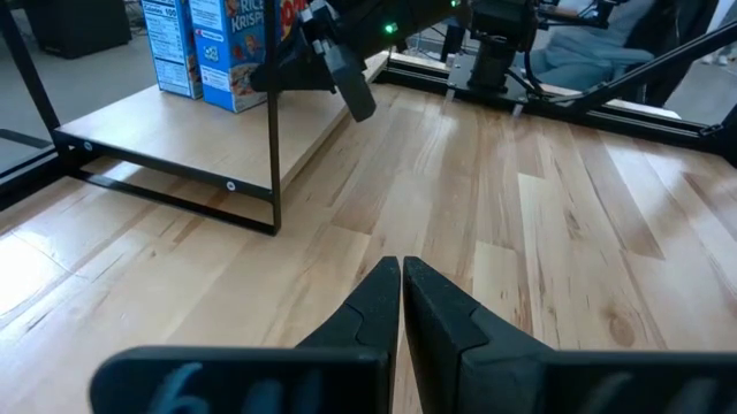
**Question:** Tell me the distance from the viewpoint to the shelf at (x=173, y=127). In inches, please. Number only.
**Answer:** 12.9

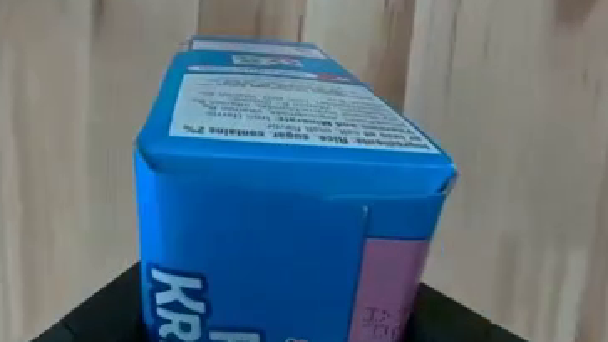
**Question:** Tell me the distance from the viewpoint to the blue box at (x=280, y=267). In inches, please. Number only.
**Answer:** 2.7

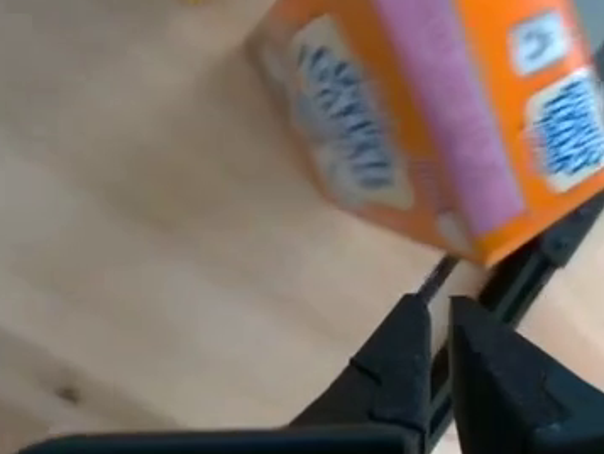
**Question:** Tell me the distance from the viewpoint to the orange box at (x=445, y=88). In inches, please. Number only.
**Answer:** 4.0

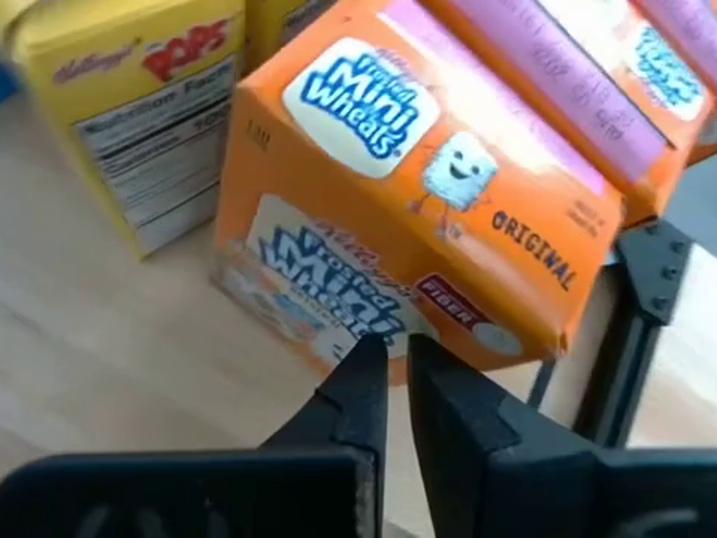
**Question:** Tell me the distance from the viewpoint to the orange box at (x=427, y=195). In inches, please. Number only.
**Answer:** 3.1

